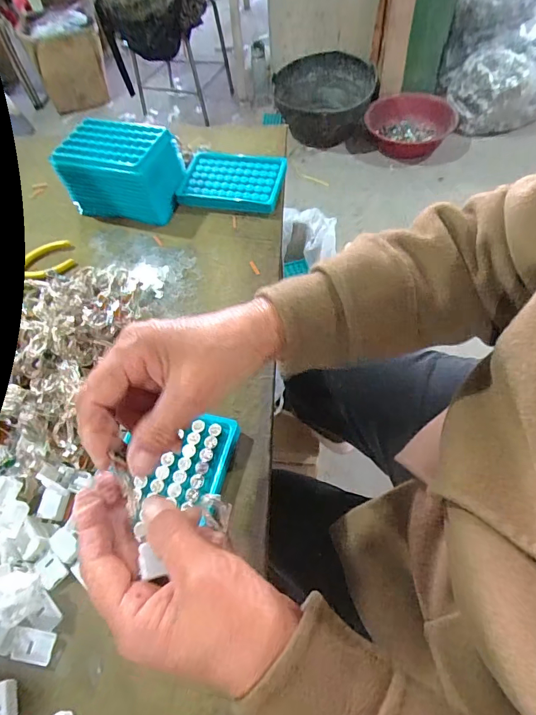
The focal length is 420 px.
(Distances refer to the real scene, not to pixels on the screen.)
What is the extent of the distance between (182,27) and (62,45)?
1.740 ft

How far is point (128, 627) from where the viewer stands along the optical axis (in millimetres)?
201

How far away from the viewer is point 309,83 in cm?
180.6

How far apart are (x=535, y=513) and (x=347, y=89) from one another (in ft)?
6.698

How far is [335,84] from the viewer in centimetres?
182.3

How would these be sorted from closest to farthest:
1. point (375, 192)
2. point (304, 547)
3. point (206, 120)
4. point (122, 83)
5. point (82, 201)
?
point (304, 547), point (82, 201), point (375, 192), point (122, 83), point (206, 120)

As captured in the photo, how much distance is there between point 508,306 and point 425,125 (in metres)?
1.778

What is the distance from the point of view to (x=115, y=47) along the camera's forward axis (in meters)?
1.602

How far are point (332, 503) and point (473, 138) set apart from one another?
1791mm

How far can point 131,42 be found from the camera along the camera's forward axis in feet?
5.211

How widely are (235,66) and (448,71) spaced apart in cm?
95.5

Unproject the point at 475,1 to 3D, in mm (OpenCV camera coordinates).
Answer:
(790, -1356, 1596)

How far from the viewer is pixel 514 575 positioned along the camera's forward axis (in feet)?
0.650

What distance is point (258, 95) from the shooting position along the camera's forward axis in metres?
2.088

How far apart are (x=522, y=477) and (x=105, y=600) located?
0.772 feet

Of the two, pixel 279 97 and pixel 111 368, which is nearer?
pixel 111 368

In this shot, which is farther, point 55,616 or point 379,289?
point 55,616

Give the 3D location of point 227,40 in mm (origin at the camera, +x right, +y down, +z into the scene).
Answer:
(-185, -1460, 1927)

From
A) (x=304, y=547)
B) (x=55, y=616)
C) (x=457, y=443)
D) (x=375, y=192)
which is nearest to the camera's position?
(x=457, y=443)

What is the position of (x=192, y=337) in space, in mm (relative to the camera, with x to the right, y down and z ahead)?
(-44, -12, 246)

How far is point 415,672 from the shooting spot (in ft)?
1.202

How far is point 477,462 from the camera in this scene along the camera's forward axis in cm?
25.5

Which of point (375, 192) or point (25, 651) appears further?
point (375, 192)
